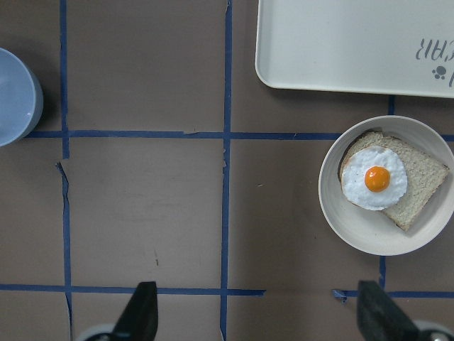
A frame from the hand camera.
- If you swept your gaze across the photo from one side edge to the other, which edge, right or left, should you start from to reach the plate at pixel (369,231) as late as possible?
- left
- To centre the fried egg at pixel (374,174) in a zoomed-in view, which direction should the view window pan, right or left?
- right
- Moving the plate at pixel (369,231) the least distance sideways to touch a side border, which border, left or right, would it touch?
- right
